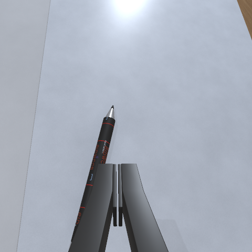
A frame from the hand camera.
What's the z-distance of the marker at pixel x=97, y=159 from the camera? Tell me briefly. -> Somewhere near 205 millimetres.
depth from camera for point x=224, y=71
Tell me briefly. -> Roughly 308 millimetres.
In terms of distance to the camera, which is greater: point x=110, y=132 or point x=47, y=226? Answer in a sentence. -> Point x=110, y=132 is the farther one.
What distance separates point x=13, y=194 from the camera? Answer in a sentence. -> Its depth is about 188 millimetres.
